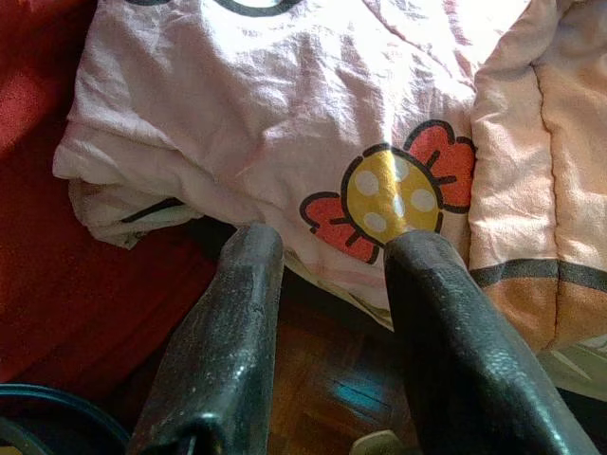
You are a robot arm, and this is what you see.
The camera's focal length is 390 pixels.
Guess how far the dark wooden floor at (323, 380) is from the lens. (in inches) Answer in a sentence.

The camera is 23.2 inches from the dark wooden floor at (323, 380).

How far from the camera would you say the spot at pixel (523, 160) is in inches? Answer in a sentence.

It's 7.9 inches away.

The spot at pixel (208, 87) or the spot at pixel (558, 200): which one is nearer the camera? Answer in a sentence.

The spot at pixel (558, 200) is the nearer one.

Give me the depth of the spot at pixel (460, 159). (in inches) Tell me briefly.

Maybe 8.4 inches.

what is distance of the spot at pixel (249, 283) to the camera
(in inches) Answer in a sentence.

The camera is 2.7 inches from the spot at pixel (249, 283).

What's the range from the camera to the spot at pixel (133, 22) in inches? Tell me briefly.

Roughly 9.4 inches from the viewpoint.

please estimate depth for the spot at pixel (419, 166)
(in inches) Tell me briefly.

Depth: 8.7 inches.

